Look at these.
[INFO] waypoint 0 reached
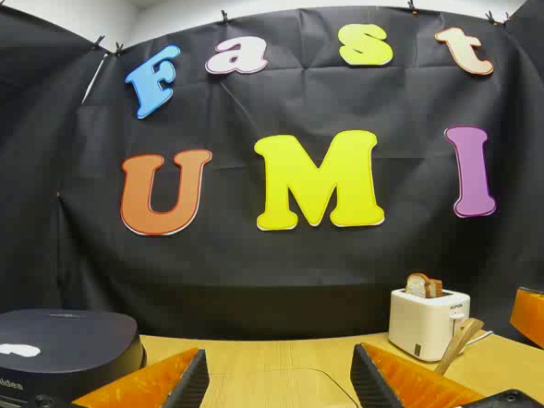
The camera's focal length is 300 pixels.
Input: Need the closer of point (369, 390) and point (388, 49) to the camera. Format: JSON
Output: {"result": "point (369, 390)"}
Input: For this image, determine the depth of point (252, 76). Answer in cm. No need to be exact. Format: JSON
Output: {"result_cm": 86}
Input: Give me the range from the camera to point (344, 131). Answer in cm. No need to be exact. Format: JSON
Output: {"result_cm": 75}
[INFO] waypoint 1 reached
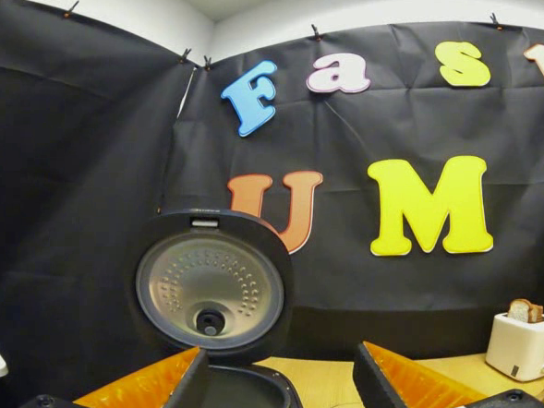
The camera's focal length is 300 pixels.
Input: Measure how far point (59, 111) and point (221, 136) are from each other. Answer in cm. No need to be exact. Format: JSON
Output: {"result_cm": 60}
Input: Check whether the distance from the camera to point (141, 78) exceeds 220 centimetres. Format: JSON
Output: {"result": false}
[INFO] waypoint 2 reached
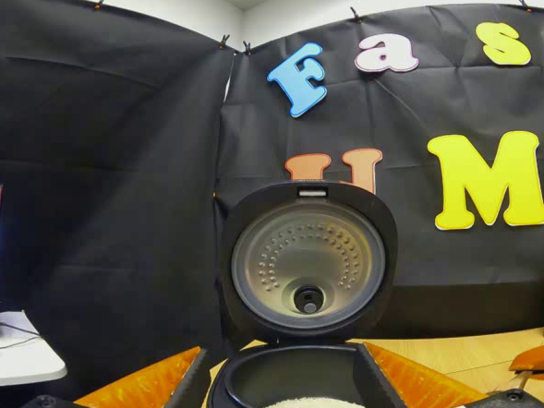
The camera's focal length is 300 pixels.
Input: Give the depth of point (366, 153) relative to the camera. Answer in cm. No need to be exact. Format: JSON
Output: {"result_cm": 84}
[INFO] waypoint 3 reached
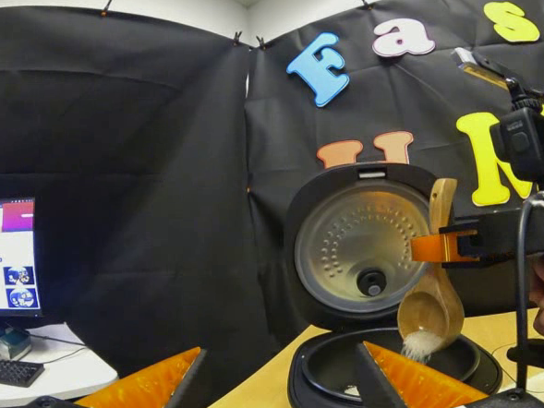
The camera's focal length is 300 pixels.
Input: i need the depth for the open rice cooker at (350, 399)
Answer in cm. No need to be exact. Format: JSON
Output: {"result_cm": 19}
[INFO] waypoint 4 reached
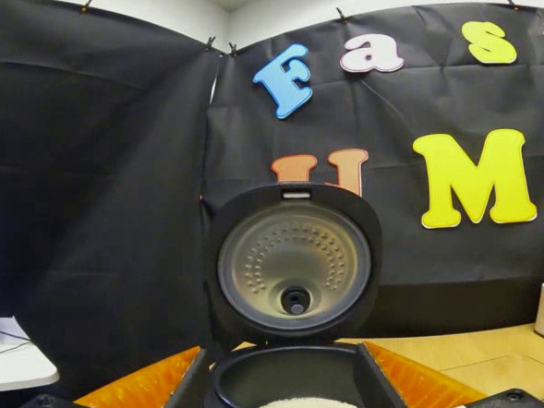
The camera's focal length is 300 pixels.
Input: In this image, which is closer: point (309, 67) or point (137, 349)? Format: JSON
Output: {"result": "point (137, 349)"}
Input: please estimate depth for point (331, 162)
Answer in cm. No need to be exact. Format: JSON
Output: {"result_cm": 88}
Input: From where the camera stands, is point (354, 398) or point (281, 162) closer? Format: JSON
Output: {"result": "point (354, 398)"}
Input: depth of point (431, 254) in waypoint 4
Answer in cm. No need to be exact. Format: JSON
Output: {"result_cm": 68}
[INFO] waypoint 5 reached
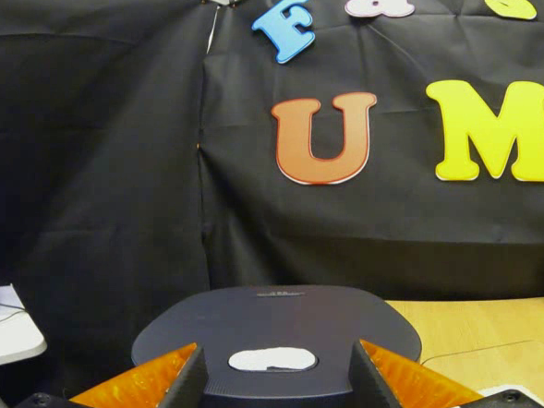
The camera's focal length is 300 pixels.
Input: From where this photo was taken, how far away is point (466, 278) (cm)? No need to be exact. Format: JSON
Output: {"result_cm": 59}
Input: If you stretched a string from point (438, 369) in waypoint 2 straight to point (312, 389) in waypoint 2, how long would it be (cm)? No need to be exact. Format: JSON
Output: {"result_cm": 33}
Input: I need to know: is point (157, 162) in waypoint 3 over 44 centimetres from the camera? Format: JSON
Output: {"result": true}
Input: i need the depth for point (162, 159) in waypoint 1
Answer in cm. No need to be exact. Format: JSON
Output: {"result_cm": 105}
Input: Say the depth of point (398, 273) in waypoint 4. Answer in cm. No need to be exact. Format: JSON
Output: {"result_cm": 71}
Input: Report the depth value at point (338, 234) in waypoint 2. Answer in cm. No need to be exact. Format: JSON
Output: {"result_cm": 34}
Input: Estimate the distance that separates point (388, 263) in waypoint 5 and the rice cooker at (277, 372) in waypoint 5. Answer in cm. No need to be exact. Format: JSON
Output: {"result_cm": 62}
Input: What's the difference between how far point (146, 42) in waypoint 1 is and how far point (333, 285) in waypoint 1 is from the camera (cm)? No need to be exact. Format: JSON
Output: {"result_cm": 21}
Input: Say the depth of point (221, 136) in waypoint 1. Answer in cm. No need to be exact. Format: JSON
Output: {"result_cm": 105}
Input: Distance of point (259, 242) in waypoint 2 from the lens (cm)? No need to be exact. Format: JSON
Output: {"result_cm": 35}
